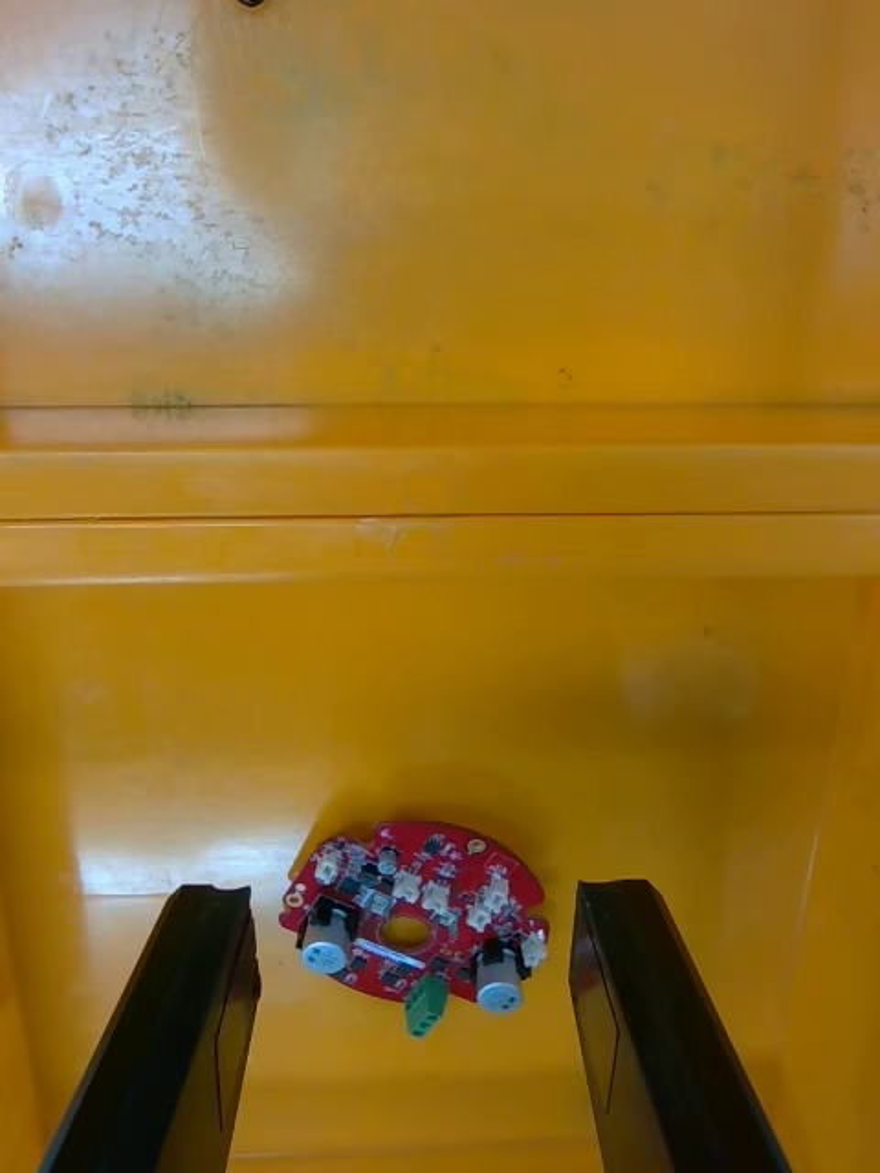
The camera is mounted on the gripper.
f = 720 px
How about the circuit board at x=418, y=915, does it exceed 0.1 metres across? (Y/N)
N
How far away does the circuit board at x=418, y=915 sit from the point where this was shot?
Maybe 253 millimetres.
